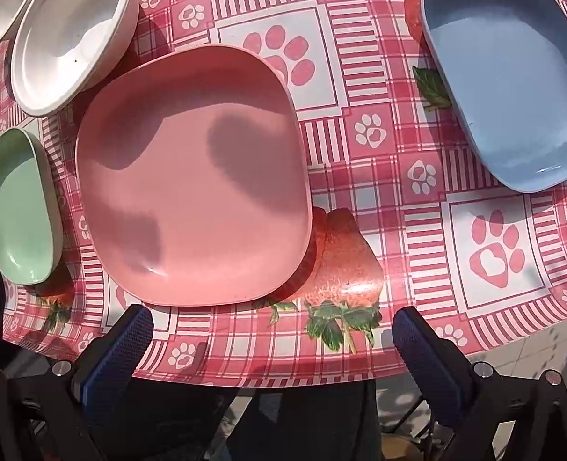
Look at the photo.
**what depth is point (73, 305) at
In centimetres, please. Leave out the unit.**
21.1

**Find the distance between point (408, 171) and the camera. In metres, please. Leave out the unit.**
0.165

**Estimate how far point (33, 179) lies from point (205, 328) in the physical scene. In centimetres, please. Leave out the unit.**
20.9

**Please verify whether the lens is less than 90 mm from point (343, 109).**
No.

